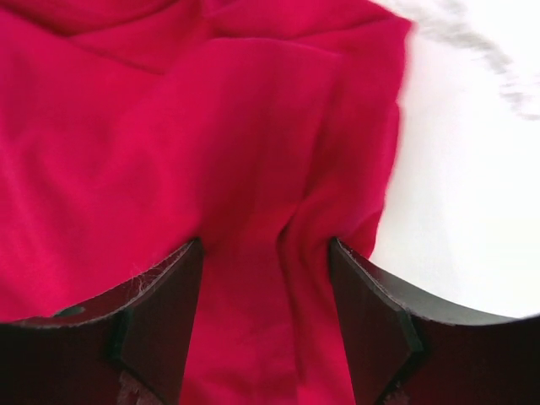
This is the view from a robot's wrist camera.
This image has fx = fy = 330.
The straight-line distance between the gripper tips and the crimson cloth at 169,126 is 0.068 m.
